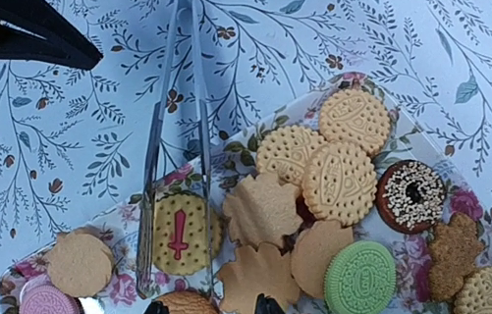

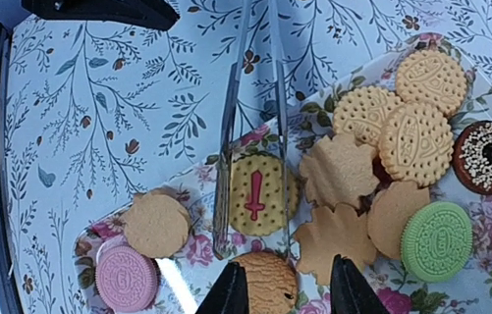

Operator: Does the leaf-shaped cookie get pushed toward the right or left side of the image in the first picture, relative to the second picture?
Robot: Left
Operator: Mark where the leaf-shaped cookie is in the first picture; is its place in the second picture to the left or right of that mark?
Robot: Right
